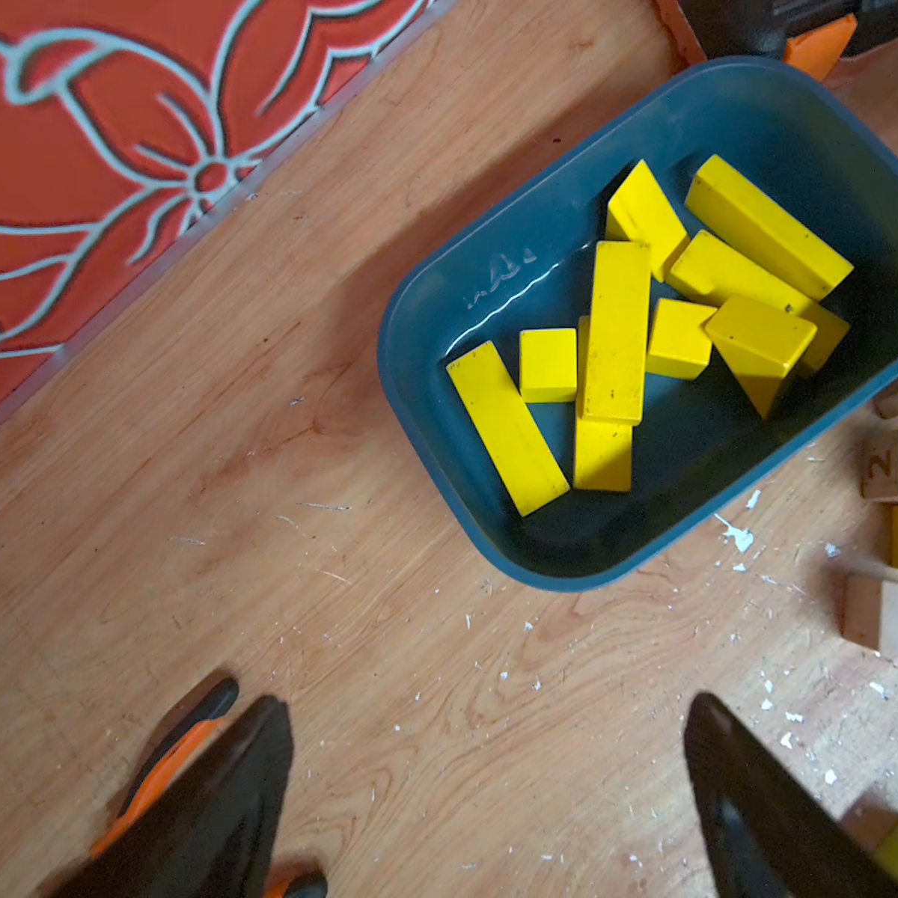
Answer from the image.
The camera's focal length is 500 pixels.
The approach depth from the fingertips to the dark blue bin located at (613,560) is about 11.0 cm.
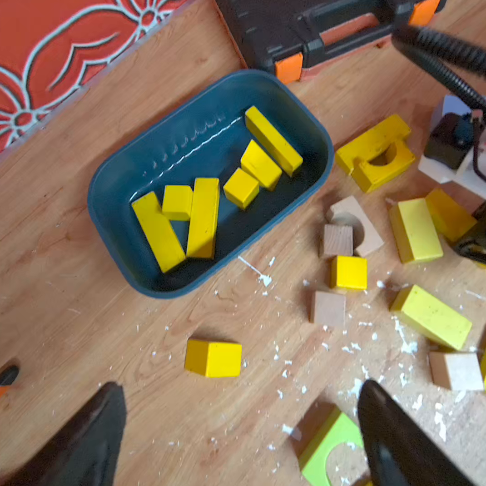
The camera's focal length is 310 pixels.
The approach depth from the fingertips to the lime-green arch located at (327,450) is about 9.1 cm.
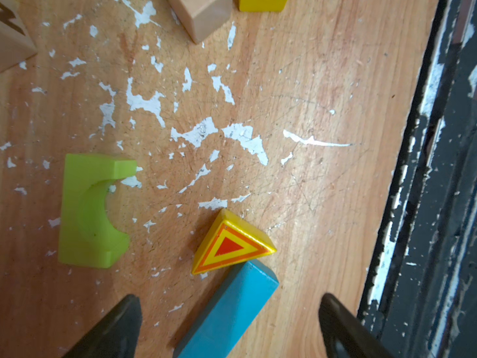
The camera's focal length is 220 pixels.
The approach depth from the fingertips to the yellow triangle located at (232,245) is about 4.0 cm.
